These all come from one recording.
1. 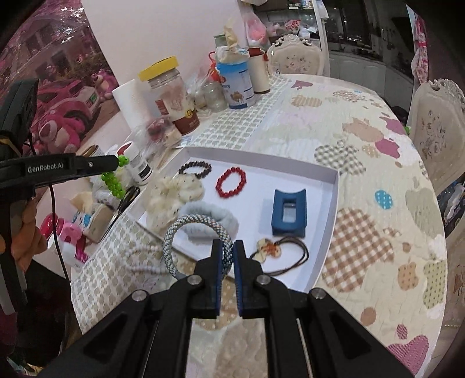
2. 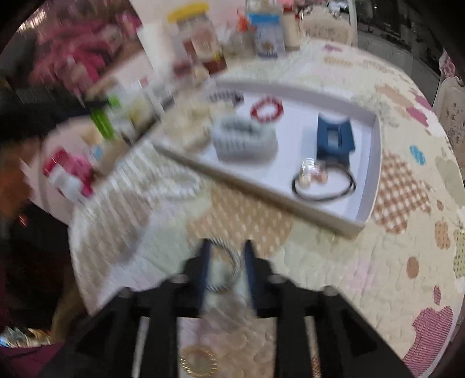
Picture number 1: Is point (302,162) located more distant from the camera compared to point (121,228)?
no
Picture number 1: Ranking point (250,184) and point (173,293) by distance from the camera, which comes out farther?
From the camera's viewpoint, the farther of point (250,184) and point (173,293) is point (250,184).
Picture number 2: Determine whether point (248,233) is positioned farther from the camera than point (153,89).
no
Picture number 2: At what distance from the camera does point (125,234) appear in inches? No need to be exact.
Judging by eye, point (125,234) is 9 in from the camera.
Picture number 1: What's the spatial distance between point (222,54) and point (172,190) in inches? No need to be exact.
As the crow flies, point (222,54) to point (172,190) is 17 in.
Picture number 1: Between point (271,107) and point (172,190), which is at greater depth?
Of point (271,107) and point (172,190), the more distant from the viewpoint is point (271,107).
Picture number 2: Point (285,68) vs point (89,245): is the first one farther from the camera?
yes
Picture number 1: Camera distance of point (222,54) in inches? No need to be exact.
The distance between the lens and point (222,54) is 15 in.
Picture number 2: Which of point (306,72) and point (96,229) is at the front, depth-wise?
In the comparison between point (306,72) and point (96,229), the closer to the camera is point (96,229).
